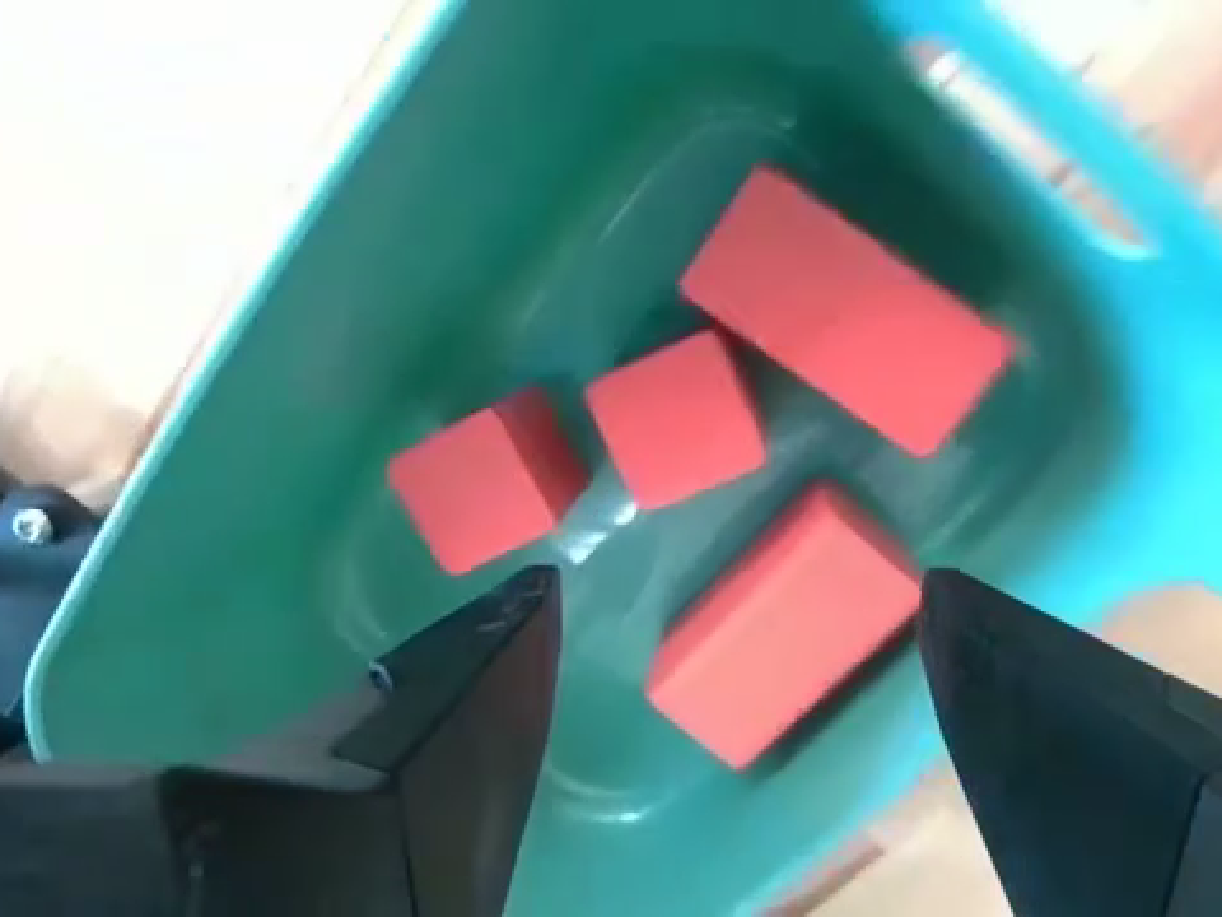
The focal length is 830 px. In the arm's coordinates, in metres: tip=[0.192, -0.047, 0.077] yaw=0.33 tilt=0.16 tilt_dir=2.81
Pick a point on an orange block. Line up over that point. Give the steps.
Orange block: pixel (813, 599)
Going straight down, the gripper lands at: (772, 450)
Gap right in the picture ≈ 0.009 m
Gap up in the picture ≈ -0.025 m
Picture right, in the arm's axes = (cos(yaw), sin(yaw)) = (cos(0.33), sin(0.33)) = (0.946, 0.324)
Picture up, in the arm's axes = (-sin(yaw), cos(yaw)) = (-0.324, 0.946)
Move = gap right × picture right + gap up × picture up = 0.009 × (0.946, 0.324) + (-0.025) × (-0.324, 0.946) = (0.017, -0.021) m
New position = tip + move = (0.192, -0.047) + (0.017, -0.021) = (0.209, -0.068) m
Length of the move = √(0.017² + (-0.021)²) = 0.027 m
Already lined up (within 0.02 m)? 0.027 ≥ 0.02, so no
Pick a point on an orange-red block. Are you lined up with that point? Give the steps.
Orange-red block: pixel (490, 482)
Going straight down, the gripper lands at: (772, 450)
Gap right in the picture ≈ -0.059 m
Gap up in the picture ≈ -0.001 m
Picture right, in the arm's axes = (cos(yaw), sin(yaw)) = (cos(0.33), sin(0.33)) = (0.946, 0.324)
Picture up, in the arm's axes = (-sin(yaw), cos(yaw)) = (-0.324, 0.946)
Move = gap right × picture right + gap up × picture up = -0.059 × (0.946, 0.324) + (-0.001) × (-0.324, 0.946) = (-0.055, -0.020) m
New position = tip + move = (0.192, -0.047) + (-0.055, -0.020) = (0.137, -0.067) m
Length of the move = √((-0.055)² + (-0.020)²) = 0.059 m
Lined up (within 0.02 m)? 0.059 ≥ 0.02, so no
